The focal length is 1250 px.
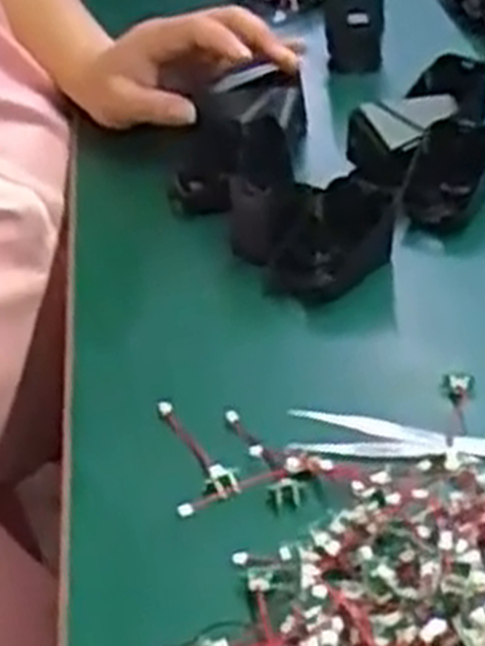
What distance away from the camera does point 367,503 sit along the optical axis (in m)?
0.49

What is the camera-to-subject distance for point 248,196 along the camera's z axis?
2.284 feet

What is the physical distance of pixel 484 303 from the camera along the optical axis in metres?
0.65

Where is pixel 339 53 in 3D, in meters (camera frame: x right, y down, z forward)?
(0.073, -0.204, 0.938)

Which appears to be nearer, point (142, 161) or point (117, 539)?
point (117, 539)

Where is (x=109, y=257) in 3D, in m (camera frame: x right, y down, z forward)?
(-0.079, -0.039, 0.748)

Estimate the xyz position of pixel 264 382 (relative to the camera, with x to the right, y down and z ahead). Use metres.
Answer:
(0.010, 0.027, 0.570)

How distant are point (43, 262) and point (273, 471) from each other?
11.87 inches

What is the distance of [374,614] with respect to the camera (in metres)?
0.43

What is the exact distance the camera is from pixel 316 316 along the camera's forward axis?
636 mm

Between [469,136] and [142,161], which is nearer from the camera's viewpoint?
[469,136]

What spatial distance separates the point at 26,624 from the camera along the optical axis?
67.4 cm

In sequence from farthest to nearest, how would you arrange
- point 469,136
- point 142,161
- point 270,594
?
1. point 142,161
2. point 469,136
3. point 270,594

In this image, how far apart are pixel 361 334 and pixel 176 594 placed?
0.20 m

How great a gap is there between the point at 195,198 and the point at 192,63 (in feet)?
0.33

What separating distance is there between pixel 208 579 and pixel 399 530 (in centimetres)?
7.5

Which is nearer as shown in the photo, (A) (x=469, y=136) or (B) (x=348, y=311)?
(B) (x=348, y=311)

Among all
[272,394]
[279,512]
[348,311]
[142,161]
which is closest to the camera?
[279,512]

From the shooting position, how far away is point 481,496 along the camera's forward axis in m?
0.48

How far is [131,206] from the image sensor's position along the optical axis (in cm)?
77.8

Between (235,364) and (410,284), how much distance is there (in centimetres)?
12.5

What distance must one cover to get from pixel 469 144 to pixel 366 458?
26.6 centimetres

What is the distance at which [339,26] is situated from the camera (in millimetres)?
927
